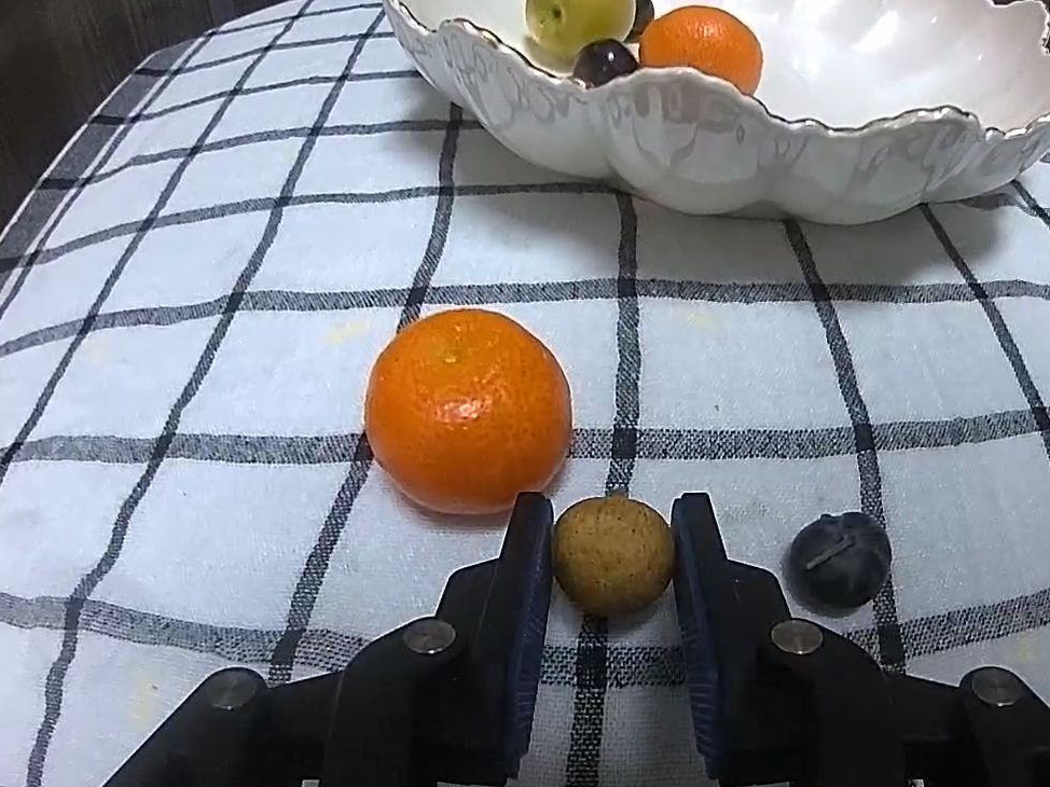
What would you say the width of the mandarin seen at (x=466, y=396) is?

0.043 metres

how far is it the mandarin seen at (x=466, y=396) to the green fruit seen at (x=579, y=2)

0.201 metres

What's the distance between the tan small fruit seen at (x=609, y=542) and the white scalloped bowl seen at (x=902, y=90)?

0.270 metres

